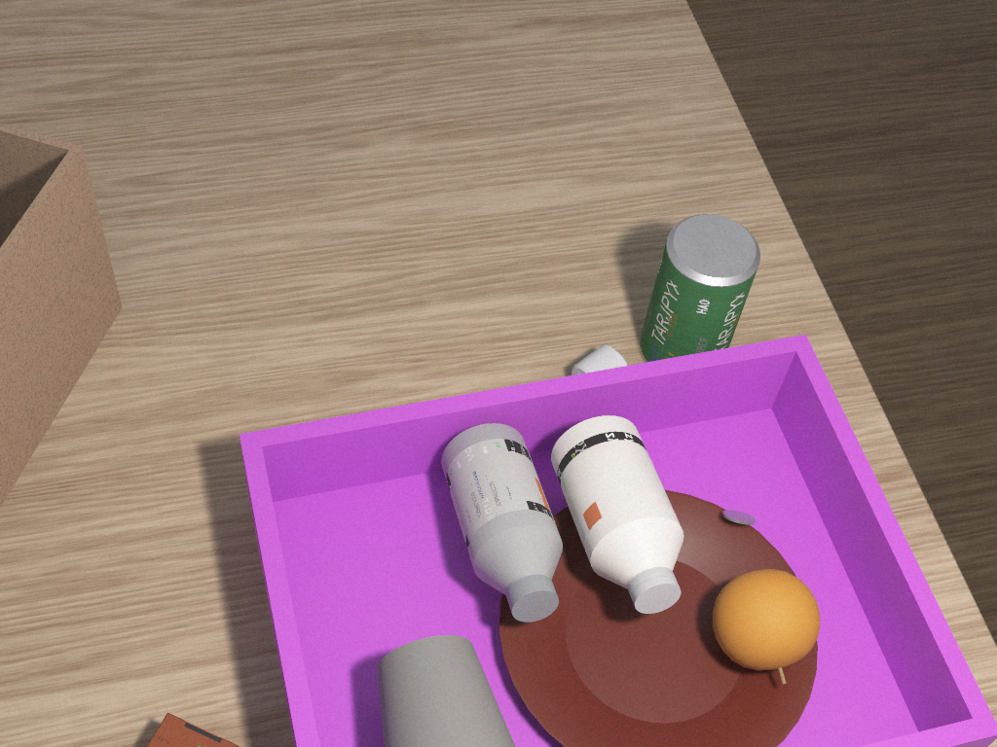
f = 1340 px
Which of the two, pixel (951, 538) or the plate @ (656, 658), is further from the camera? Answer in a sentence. Measured from the camera, the farther of pixel (951, 538) and the plate @ (656, 658) is pixel (951, 538).
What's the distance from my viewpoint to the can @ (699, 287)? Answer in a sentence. The can @ (699, 287) sits 91.5 centimeters from the camera.
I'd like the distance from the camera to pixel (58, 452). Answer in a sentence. The camera sees pixel (58, 452) at a depth of 93.1 centimeters.
